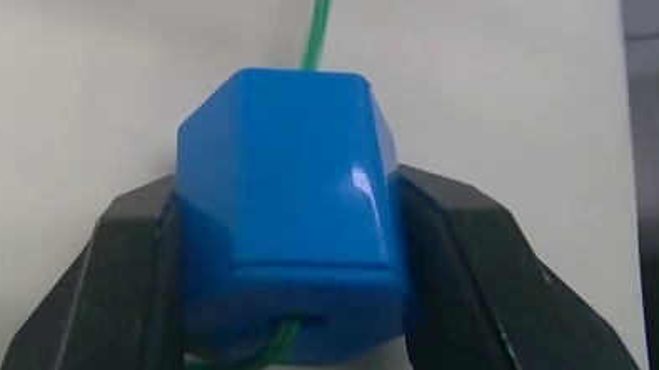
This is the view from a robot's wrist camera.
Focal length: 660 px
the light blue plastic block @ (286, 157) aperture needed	2.7 centimetres.
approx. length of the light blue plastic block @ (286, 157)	4.1 centimetres.
